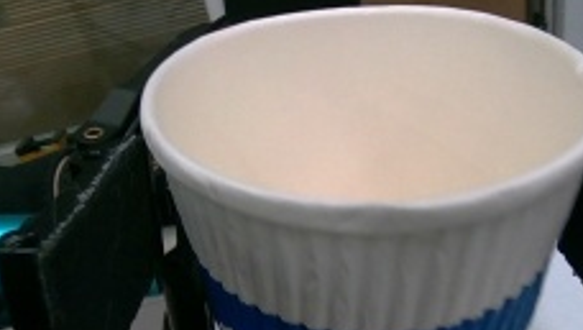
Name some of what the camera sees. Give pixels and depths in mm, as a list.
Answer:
- single paper cup (377,262): 72 mm

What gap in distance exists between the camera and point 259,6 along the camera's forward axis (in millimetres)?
180

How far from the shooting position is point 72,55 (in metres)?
2.358

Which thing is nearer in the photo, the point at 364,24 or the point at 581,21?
the point at 364,24

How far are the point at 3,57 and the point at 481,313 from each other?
101.18 inches

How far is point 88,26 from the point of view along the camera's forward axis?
231.7 cm

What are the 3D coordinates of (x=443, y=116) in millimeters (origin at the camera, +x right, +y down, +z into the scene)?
(30, -9, 108)

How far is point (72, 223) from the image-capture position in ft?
0.253

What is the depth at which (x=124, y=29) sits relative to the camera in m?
2.354

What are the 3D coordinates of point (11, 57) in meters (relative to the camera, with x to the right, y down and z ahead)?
(-1.128, -0.431, 2.320)

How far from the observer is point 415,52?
10.6 centimetres

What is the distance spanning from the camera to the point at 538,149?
0.092 meters

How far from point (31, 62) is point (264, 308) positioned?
2528 millimetres

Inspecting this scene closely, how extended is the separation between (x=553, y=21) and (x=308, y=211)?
7.140 feet

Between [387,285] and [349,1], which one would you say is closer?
[387,285]

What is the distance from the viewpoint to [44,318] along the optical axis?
0.072 meters

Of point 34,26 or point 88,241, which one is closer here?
point 88,241
